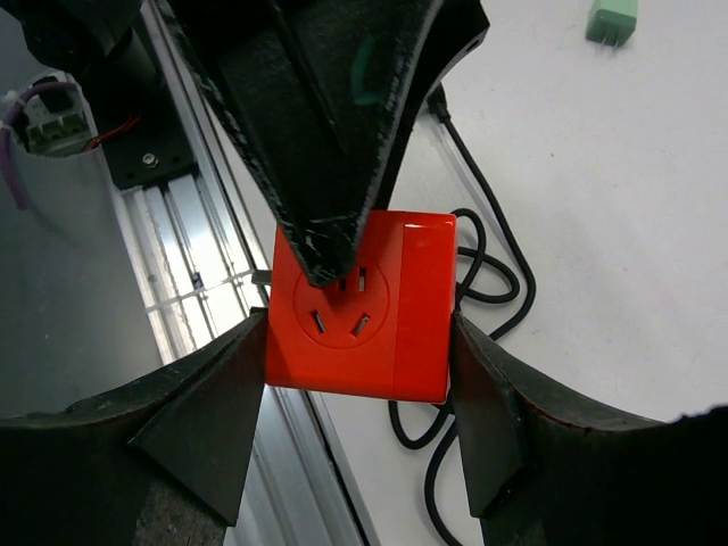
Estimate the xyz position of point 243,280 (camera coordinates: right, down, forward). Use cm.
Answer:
(-10.6, 0.8, 36.6)

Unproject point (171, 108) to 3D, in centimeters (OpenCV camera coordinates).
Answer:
(-18.3, -14.7, 40.3)

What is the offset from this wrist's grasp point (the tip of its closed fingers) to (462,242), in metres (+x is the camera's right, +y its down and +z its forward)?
(0.082, -0.042, 0.235)

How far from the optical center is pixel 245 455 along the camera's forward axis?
12.1 centimetres

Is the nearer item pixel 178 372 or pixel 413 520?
pixel 178 372

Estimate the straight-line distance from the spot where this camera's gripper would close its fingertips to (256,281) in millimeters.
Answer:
235

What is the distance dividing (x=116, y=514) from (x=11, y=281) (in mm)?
383

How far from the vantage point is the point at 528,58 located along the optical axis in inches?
17.81

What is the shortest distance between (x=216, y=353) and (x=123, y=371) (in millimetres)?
285

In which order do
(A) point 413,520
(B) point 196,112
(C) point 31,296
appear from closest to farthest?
(A) point 413,520 < (C) point 31,296 < (B) point 196,112

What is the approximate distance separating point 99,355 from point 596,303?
404 millimetres

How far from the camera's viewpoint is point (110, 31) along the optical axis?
1.016 ft

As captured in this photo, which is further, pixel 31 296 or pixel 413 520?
pixel 31 296

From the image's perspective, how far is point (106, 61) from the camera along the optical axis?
1.114ft

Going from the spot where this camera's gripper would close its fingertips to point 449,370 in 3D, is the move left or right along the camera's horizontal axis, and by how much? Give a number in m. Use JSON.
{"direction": "right", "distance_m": 0.030}

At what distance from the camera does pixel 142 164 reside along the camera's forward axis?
384 millimetres

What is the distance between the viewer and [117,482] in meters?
0.063

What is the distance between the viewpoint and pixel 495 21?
0.465 meters

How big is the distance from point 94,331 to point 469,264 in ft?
1.000

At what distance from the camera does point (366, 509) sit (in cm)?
32.1

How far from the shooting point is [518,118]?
16.89 inches

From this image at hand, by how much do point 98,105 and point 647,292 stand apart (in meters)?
0.500

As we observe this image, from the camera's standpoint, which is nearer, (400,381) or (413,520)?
(400,381)

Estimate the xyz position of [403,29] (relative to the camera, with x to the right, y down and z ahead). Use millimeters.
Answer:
(7, -57, 104)

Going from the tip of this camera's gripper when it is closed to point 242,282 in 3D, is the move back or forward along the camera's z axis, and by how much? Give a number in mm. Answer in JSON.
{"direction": "forward", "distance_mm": 217}

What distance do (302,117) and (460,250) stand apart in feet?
0.913

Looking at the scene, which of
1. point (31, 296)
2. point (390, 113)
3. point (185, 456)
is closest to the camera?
point (185, 456)
